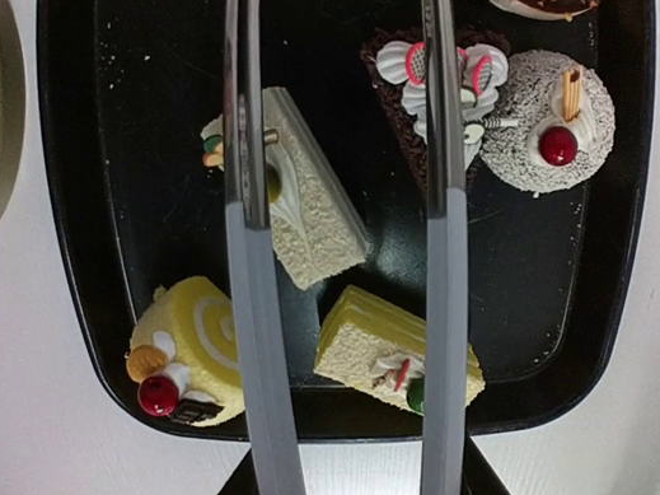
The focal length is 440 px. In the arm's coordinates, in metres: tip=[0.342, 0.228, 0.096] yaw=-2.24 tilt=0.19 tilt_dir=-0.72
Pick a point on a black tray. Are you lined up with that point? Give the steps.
Black tray: pixel (159, 45)
Spot straight below the gripper: (360, 315)
Offset right in the image ≈ -0.079 m
Offset up in the image ≈ 0.105 m
Image right, in the arm's axes = (cos(yaw), sin(yaw)) = (cos(-2.24), sin(-2.24)) = (-0.620, -0.784)
Image up, in the arm's axes = (-sin(yaw), cos(yaw)) = (0.784, -0.620)
Move = offset right · image right + offset up · image up = -0.079 · (-0.620, -0.784) + 0.105 · (0.784, -0.620) = (0.131, -0.003) m
New position = tip + move = (0.342, 0.228) + (0.131, -0.003) = (0.473, 0.225) m
Length of the move = √(0.131² + (-0.003)²) = 0.131 m
Lined up (within 0.02 m)? 0.131 ≥ 0.02, so no
